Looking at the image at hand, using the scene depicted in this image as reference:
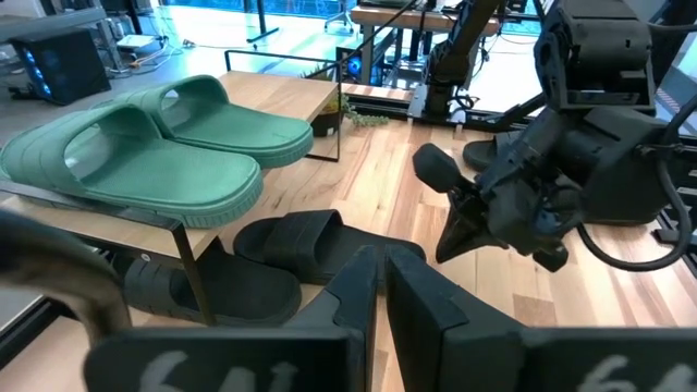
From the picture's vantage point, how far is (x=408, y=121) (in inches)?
31.54

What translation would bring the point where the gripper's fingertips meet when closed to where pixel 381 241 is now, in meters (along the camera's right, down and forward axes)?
(0.031, 0.037, 0.366)

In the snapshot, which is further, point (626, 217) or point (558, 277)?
point (558, 277)

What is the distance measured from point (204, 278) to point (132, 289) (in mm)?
73

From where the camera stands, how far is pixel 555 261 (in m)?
0.36

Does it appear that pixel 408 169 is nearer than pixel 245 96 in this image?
No

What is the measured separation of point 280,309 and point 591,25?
0.37 metres

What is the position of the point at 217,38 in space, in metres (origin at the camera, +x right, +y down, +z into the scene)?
(-1.537, -1.849, 4.033)

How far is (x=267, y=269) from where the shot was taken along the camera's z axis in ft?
1.36

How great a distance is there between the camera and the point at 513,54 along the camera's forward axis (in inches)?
136.96

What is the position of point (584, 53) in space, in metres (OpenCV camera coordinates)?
(0.180, -0.112, 0.270)

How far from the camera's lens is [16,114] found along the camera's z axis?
257.3 centimetres

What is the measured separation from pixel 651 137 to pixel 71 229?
425mm

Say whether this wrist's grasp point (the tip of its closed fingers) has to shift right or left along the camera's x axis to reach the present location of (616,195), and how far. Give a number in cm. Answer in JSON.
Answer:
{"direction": "right", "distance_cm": 18.2}

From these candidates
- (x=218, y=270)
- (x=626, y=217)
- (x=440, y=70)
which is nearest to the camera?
(x=626, y=217)

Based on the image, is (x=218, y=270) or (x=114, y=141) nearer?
(x=114, y=141)

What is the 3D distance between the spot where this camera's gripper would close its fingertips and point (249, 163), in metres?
0.23

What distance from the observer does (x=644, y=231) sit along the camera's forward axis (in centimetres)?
52.6

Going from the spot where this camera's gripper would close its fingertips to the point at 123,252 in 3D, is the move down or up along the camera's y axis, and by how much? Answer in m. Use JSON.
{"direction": "down", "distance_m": 0.023}

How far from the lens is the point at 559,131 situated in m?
0.30

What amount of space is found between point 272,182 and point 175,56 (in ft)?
12.76

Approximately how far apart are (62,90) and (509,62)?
380.3cm

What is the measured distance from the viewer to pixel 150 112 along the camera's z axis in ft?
1.12

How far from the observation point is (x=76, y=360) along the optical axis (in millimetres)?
346

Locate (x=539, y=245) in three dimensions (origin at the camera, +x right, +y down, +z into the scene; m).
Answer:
(0.163, 0.040, 0.303)

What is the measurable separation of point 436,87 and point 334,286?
29.70 inches

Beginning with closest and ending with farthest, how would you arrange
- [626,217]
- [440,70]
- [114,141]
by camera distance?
[626,217] < [114,141] < [440,70]
